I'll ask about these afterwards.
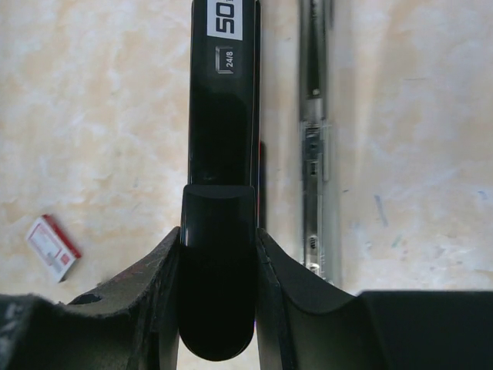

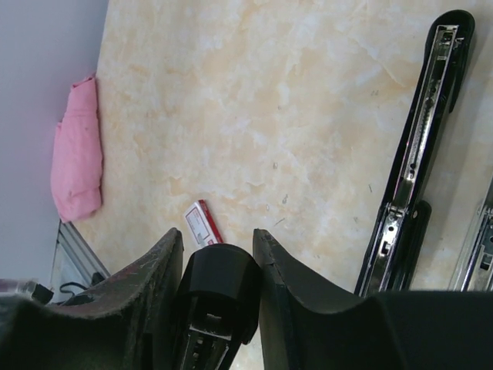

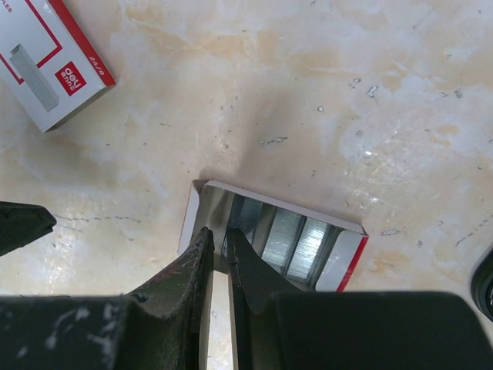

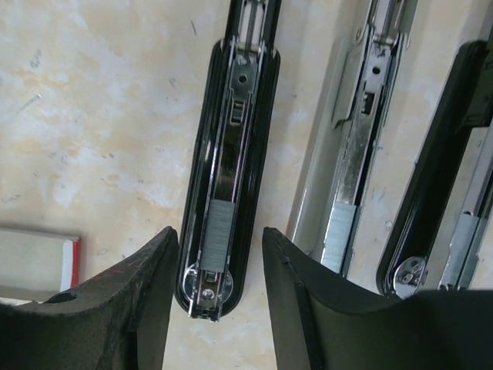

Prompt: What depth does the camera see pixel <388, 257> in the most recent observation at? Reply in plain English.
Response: It's 19.6 cm away.

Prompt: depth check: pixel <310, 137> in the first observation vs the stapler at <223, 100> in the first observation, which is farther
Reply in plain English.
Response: Pixel <310, 137> in the first observation lies farther out.

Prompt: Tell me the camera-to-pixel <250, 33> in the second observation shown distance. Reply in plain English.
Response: It's about 38.7 cm away.

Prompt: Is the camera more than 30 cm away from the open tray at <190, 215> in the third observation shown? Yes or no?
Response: no

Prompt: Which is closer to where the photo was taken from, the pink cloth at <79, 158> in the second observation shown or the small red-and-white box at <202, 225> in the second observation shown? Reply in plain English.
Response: The closer one is the small red-and-white box.

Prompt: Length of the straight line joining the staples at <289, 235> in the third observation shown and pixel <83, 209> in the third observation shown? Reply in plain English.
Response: That's roughly 10.3 cm.

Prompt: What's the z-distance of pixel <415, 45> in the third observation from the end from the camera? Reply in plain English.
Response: Roughly 27.4 cm.

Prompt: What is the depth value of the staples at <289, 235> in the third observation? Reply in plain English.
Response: Looks like 14.2 cm.

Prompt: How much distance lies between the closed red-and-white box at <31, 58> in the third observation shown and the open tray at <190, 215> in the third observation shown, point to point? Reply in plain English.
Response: I get 9.0 cm.

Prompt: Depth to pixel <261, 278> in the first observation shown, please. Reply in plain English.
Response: Maybe 11.2 cm.

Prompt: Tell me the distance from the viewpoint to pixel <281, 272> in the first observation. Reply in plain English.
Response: Approximately 9.3 cm.

